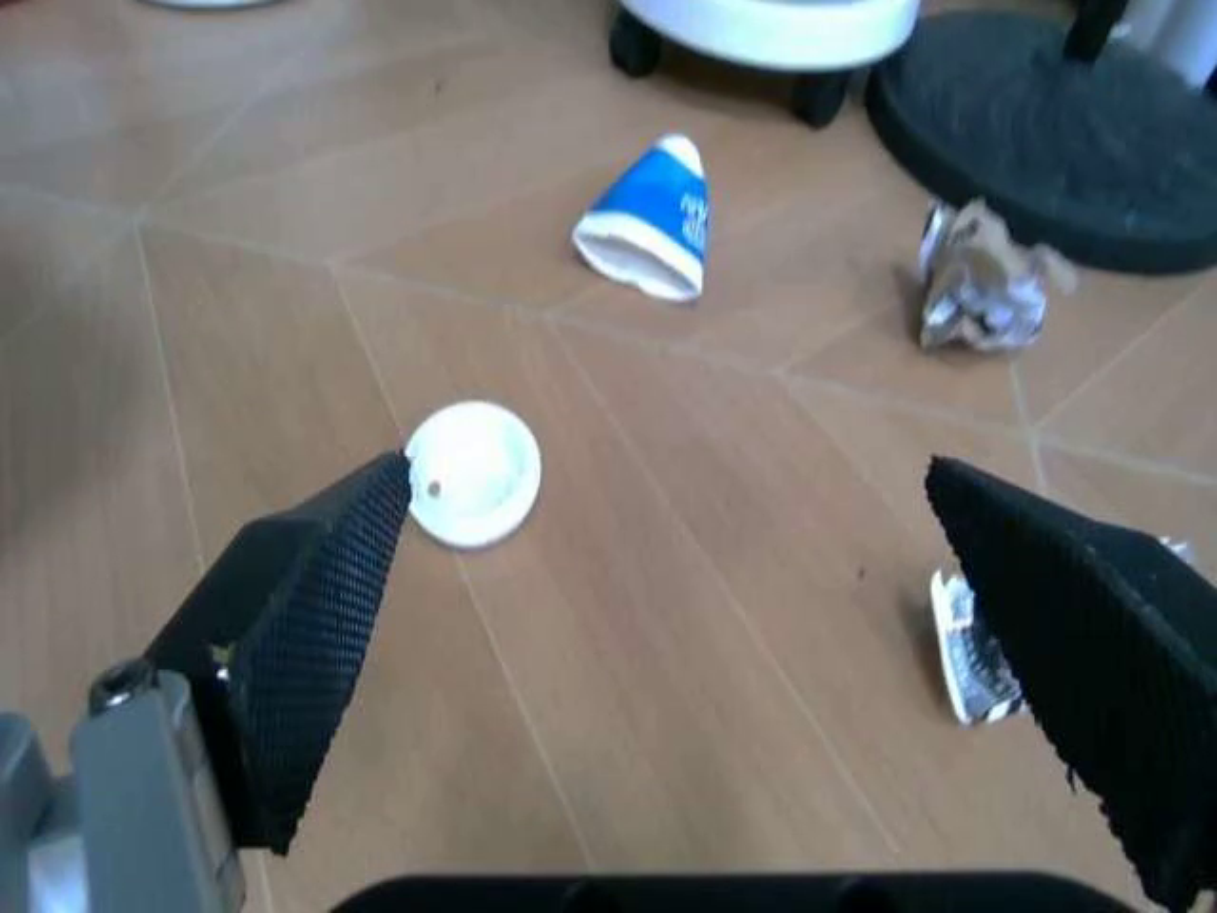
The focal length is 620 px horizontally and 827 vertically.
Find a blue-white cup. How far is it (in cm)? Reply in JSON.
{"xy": [653, 217], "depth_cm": 54.2}
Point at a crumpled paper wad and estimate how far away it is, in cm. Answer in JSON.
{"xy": [980, 284], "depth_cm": 49.0}
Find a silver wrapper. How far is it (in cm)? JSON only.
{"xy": [972, 647], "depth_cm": 37.3}
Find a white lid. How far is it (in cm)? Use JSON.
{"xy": [474, 478], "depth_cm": 43.8}
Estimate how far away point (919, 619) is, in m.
0.41
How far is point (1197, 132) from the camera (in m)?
0.66
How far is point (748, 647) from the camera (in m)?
0.39
